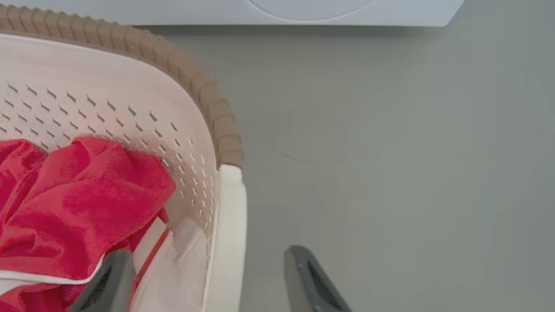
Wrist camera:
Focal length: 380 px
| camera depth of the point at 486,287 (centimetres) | 26.8 |
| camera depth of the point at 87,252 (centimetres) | 16.5 |
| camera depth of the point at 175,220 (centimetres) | 21.8 |
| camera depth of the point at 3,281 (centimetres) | 14.6 |
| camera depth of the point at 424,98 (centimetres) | 32.8 |
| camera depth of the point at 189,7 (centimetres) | 29.1 |
